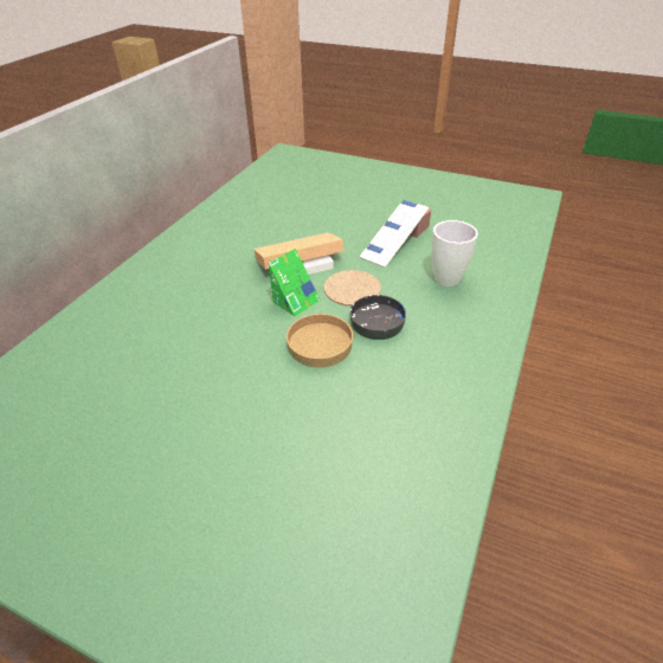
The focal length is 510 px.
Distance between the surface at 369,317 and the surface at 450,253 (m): 0.16 m
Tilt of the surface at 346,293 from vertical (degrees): 90°
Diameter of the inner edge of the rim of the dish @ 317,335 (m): 0.09 m
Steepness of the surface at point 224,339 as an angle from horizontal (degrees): 0°
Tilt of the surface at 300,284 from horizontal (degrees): 56°
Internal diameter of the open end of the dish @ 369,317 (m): 0.08 m
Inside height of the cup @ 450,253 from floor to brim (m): 0.09 m
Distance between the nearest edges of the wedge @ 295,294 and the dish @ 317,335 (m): 0.03 m
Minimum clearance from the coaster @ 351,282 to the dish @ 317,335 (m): 0.05 m
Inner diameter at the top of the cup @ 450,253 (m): 0.07 m
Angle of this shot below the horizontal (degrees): 42°
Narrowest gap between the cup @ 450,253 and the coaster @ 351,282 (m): 0.09 m
